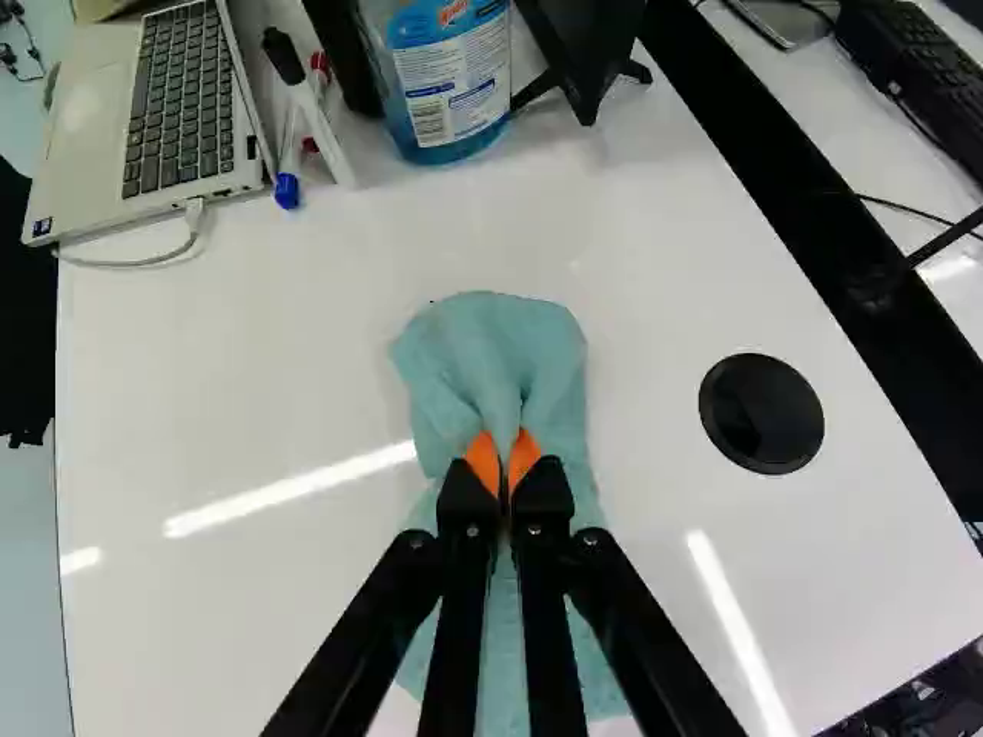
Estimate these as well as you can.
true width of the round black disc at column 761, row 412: 9.2 centimetres
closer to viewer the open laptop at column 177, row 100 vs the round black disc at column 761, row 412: The round black disc
